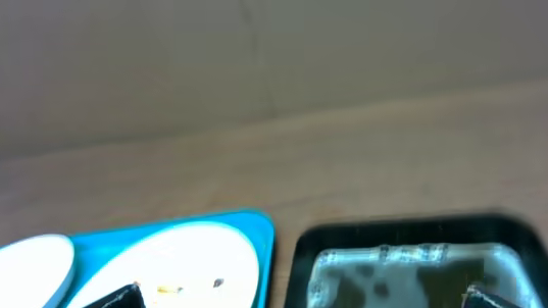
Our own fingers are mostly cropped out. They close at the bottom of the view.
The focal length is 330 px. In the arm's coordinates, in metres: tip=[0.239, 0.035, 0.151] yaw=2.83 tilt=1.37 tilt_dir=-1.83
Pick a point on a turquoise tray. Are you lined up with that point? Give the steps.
Turquoise tray: at (101, 245)
Spot straight below the gripper: below the image
Error right in the image ≈ -0.297 m
Error up in the image ≈ 0.228 m
Image right, in the arm's axes = (cos(yaw), sin(yaw)) = (cos(2.83), sin(2.83)) = (-0.952, 0.307)
Image up, in the arm's axes = (-sin(yaw), cos(yaw)) = (-0.307, -0.952)
Move = error right × image right + error up × image up = -0.297 × (-0.952, 0.307) + 0.228 × (-0.307, -0.952) = (0.213, -0.308) m
Goal = tip + move = (0.239, 0.035) + (0.213, -0.308) = (0.452, -0.273) m
Distance to move = √(0.213² + (-0.308)²) = 0.374 m
Lined up (within 0.02 m)? 0.374 ≥ 0.02, so no
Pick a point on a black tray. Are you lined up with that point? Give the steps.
Black tray: at (478, 228)
Spot straight below the gripper: below the image
Error right in the image ≈ 0.119 m
Error up in the image ≈ 0.146 m
Image right, in the arm's axes = (cos(yaw), sin(yaw)) = (cos(2.83), sin(2.83)) = (-0.952, 0.307)
Image up, in the arm's axes = (-sin(yaw), cos(yaw)) = (-0.307, -0.952)
Move = error right × image right + error up × image up = 0.119 × (-0.952, 0.307) + 0.146 × (-0.307, -0.952) = (-0.158, -0.102) m
Goal = tip + move = (0.239, 0.035) + (-0.158, -0.102) = (0.081, -0.067) m
Distance to move = √((-0.158)² + (-0.102)²) = 0.188 m
Lined up (within 0.02 m)? 0.188 ≥ 0.02, so no
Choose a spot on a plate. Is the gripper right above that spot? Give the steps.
Plate: at (192, 265)
Spot straight below the gripper: below the image
Error right in the image ≈ -0.156 m
Error up in the image ≈ 0.170 m
Image right, in the arm's axes = (cos(yaw), sin(yaw)) = (cos(2.83), sin(2.83)) = (-0.952, 0.307)
Image up, in the arm's axes = (-sin(yaw), cos(yaw)) = (-0.307, -0.952)
Move = error right × image right + error up × image up = -0.156 × (-0.952, 0.307) + 0.170 × (-0.307, -0.952) = (0.096, -0.210) m
Goal = tip + move = (0.239, 0.035) + (0.096, -0.210) = (0.335, -0.175) m
Distance to move = √(0.096² + (-0.210)²) = 0.231 m
Lined up (within 0.02 m)? 0.231 ≥ 0.02, so no
